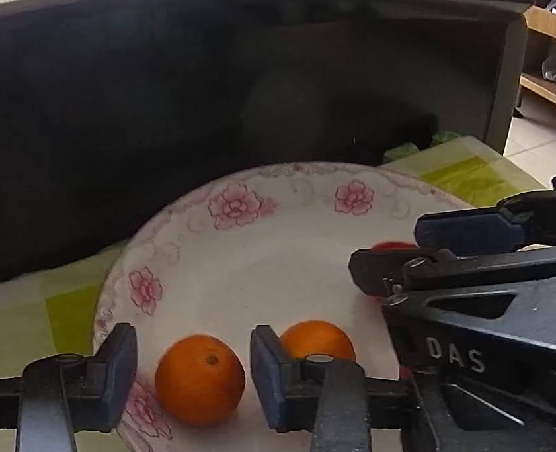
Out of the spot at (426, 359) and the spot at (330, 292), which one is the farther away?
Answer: The spot at (330, 292) is farther.
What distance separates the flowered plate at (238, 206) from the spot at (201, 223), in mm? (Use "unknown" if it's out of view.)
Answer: It comes to 21mm.
